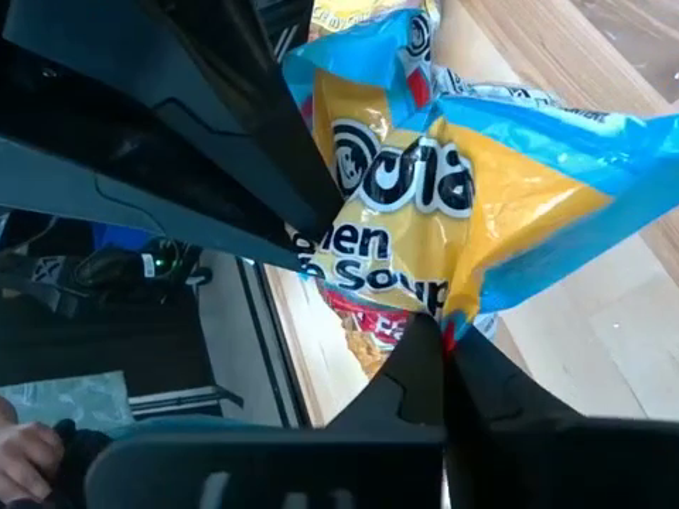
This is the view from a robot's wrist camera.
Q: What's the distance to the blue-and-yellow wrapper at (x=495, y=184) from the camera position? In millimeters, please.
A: 85 mm
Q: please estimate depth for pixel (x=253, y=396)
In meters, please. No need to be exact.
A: 2.23 m
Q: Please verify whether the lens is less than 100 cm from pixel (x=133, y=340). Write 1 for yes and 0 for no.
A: 0
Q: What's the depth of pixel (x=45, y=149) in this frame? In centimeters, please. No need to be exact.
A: 10 cm
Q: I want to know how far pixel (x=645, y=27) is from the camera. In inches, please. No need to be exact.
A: 8 in
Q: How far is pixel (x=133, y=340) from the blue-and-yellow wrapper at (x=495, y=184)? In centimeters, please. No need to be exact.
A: 263 cm
